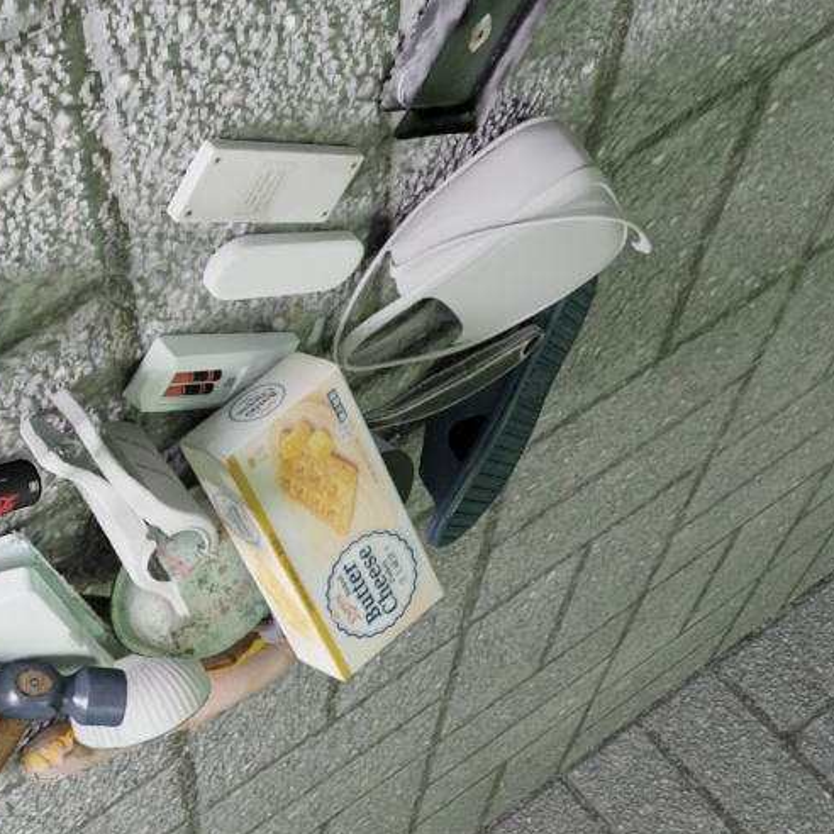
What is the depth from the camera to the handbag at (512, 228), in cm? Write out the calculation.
Opposite edges: (334, 350), (614, 192)
Real size across the view ≈ 22.6 cm
Apparent size = √((614 − 334)² + (350 − 192)²) = 322 px
Focal length ≈ 1560 px
Depth = focal length × real size ÷ apparent size = 1560 × 22.6 ÷ 322 = 109.5 cm
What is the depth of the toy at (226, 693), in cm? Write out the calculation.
Opposite edges: (21, 769), (292, 649)
Real size across the view ≈ 25.6 cm
Apparent size = √((292 − 21)² + (769 − 649)²) = 296 px
Depth = focal length × real size ÷ apparent size = 1560 × 25.6 ÷ 296 = 134.9 cm
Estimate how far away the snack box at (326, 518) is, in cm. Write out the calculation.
Opposite edges: (247, 387), (388, 644)
Real size across the view ≈ 20.1 cm
Apparent size = √((388 − 247)² + (644 − 387)²) = 293 px
Depth = focal length × real size ÷ apparent size = 1560 × 20.1 ÷ 293 = 107.0 cm
